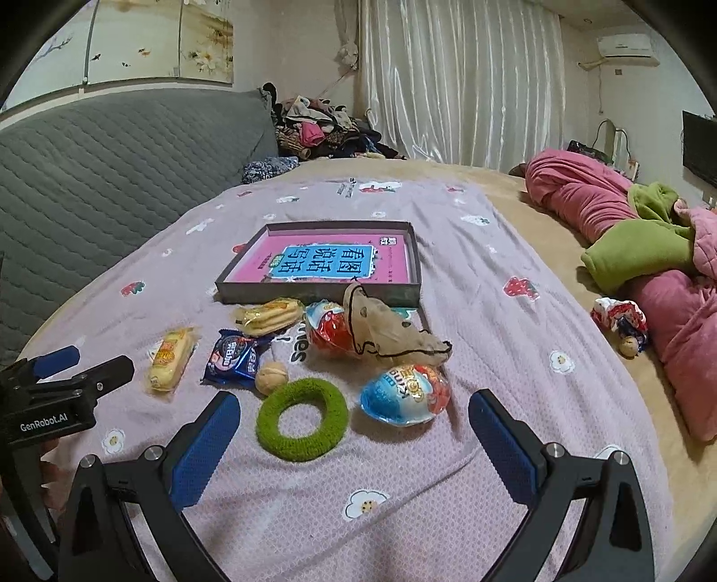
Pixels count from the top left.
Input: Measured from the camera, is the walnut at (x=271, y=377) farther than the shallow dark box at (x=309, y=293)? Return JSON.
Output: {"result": false}
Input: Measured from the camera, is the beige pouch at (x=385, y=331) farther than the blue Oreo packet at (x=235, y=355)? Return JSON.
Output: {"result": false}
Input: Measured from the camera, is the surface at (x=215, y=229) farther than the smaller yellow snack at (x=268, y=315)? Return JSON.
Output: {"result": true}
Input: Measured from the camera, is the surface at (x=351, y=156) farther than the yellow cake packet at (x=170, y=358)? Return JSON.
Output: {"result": true}
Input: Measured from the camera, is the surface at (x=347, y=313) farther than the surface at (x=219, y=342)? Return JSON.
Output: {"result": false}
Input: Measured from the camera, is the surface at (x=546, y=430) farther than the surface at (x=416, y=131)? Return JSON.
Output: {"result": false}
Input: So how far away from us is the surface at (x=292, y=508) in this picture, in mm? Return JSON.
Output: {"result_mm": 159}
